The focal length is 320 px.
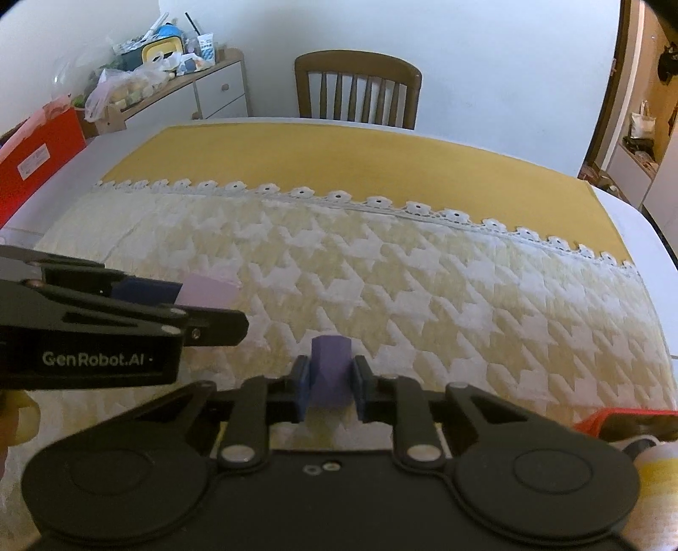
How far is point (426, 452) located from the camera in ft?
0.185

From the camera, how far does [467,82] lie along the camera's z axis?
2.556ft

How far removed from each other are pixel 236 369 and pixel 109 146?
55.1 centimetres

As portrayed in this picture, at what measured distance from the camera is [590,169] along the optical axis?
1892 millimetres

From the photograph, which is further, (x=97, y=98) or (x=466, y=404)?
(x=97, y=98)

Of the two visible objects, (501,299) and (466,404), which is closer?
(466,404)

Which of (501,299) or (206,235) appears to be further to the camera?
(206,235)

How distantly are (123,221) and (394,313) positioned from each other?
27.8 centimetres

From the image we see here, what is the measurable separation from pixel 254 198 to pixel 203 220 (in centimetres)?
5.1

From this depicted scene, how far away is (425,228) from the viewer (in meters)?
0.245

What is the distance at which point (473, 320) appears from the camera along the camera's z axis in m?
0.189

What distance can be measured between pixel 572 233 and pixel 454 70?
83.0 cm

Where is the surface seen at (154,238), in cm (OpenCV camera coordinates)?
(-16.0, -4.6, 24.8)

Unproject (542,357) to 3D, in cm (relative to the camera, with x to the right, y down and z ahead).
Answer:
(13.6, 4.4, 16.8)

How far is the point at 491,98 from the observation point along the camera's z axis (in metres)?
0.796

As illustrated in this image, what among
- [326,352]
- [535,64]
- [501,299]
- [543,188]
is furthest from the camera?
[535,64]

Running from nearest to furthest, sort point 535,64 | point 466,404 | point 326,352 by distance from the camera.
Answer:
point 466,404 → point 326,352 → point 535,64

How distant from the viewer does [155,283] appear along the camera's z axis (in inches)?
6.36

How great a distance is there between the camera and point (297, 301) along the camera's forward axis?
0.202 metres

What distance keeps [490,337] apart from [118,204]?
0.386 meters

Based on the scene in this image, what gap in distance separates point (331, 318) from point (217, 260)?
101mm

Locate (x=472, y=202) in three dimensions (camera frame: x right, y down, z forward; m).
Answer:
(0.132, -0.083, 0.270)

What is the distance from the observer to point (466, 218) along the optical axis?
251 millimetres
